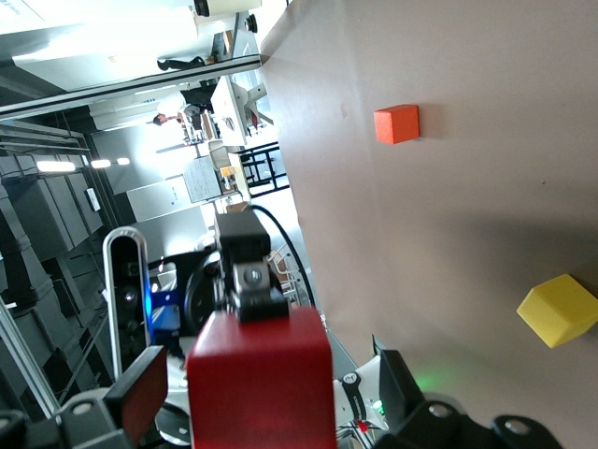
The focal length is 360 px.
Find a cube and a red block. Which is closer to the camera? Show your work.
Cube: pixel (559, 309), depth ≈ 35.4 cm
Red block: pixel (397, 122), depth ≈ 53.1 cm
Comparison: 35.4 < 53.1
Closer to the camera: cube
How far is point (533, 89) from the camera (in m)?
0.356
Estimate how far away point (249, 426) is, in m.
0.152
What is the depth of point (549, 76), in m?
0.337
